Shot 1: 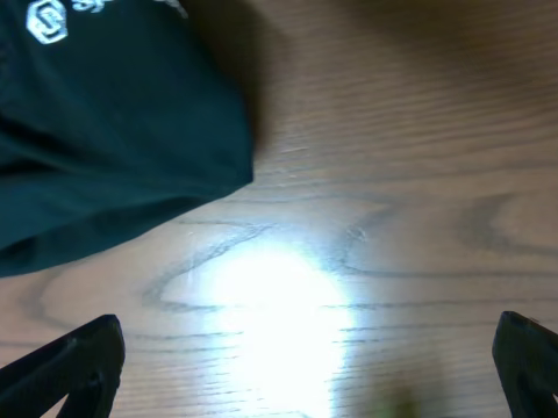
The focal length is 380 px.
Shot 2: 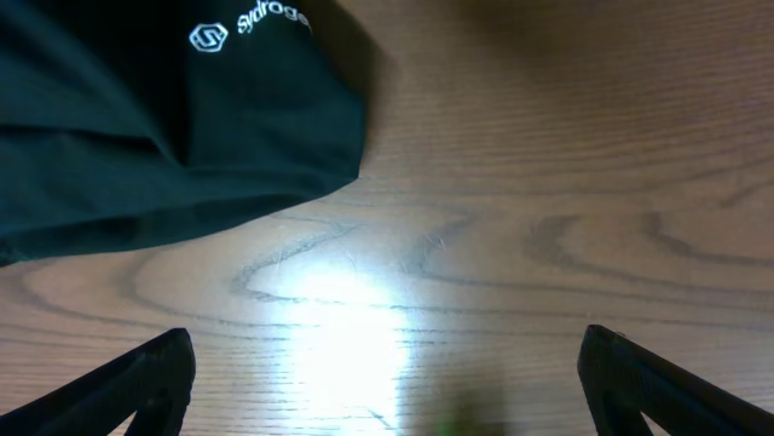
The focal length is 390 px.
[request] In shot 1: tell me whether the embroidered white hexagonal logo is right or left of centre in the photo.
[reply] Left.
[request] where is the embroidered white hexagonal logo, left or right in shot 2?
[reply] Left.
